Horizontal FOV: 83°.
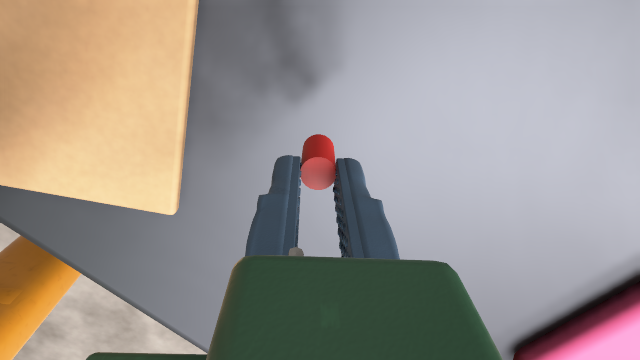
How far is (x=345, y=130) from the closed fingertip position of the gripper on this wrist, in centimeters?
7.4

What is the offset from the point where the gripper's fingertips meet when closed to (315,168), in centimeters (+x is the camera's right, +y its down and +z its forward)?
(-0.1, -0.2, -1.1)

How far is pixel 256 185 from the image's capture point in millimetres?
249

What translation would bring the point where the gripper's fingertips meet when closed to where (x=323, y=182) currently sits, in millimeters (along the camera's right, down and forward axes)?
(3, 4, -8)

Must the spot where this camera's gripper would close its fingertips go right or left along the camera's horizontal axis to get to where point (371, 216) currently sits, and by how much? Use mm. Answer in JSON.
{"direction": "right", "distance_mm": 18}

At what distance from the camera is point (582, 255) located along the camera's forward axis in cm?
29.0

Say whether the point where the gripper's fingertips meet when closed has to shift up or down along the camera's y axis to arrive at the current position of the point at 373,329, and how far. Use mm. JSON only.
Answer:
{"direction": "down", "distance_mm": 19}

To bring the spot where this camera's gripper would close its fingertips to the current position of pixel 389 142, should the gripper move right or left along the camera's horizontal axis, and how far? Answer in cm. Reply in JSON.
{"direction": "right", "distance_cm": 4.7}

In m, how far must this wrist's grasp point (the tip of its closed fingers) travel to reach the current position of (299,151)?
0.074

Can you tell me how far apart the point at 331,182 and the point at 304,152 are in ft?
0.067

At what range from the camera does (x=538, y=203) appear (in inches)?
10.51

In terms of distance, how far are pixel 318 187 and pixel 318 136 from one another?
31 mm

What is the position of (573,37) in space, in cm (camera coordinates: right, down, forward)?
(15.1, -8.5, 21.7)

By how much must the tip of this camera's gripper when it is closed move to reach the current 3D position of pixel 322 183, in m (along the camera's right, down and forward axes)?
(0.002, 0.005, -0.007)

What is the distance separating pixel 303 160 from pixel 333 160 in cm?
1.3

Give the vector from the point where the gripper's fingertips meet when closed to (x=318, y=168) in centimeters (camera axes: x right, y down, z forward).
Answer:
(0.0, -0.2, -1.1)

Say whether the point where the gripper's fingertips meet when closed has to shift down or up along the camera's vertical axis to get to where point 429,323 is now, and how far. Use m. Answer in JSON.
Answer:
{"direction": "down", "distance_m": 0.019}

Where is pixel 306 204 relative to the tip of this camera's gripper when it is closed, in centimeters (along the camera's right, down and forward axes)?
(-0.8, 2.0, 8.9)

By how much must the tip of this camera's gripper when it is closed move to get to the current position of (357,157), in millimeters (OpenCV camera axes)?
(26, -12, 75)

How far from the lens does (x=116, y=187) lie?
0.758ft
